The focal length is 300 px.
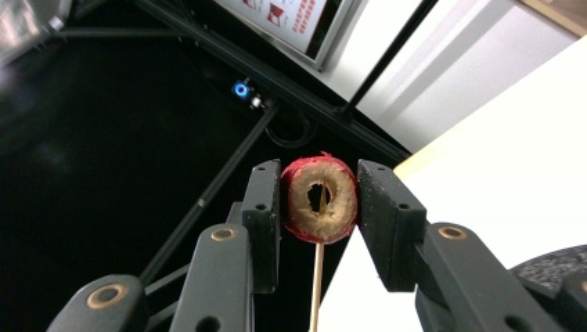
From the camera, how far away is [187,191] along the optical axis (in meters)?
1.36

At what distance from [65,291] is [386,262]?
141.1 cm

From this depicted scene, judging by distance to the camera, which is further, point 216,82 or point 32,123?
point 216,82

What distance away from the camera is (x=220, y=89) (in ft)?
5.26

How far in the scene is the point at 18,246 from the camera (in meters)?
1.11

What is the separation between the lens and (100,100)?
138.0 cm

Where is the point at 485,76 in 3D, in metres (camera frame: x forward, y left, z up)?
(1.405, -0.909, 0.424)

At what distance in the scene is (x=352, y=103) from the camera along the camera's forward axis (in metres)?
1.48

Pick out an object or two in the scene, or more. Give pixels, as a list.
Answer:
- cored red slice (320, 198)

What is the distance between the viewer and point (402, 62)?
61.90 inches

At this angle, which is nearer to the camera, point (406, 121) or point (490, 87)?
point (490, 87)

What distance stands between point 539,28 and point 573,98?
129.3 cm

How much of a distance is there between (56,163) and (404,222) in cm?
154.1

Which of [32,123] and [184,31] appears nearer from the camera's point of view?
[32,123]

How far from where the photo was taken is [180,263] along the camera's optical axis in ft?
4.10

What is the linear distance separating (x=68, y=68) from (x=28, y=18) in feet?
0.75

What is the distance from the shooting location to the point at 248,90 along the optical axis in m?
1.63

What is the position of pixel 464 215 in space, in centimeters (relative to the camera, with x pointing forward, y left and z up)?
(29.0, -16.7, -4.7)
